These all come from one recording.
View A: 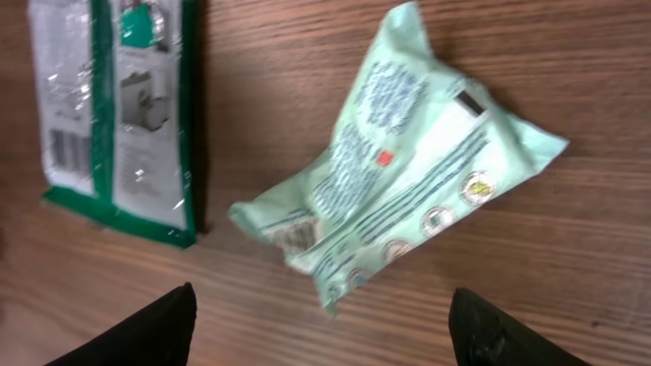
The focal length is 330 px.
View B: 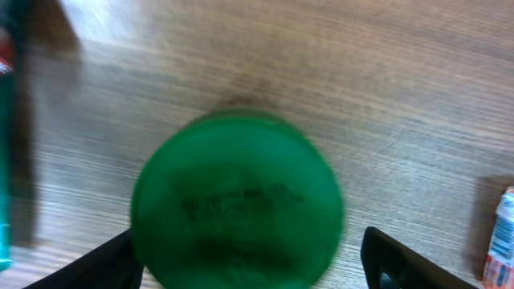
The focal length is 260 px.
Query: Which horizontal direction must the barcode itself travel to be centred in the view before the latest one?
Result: right
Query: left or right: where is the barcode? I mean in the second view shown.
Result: right
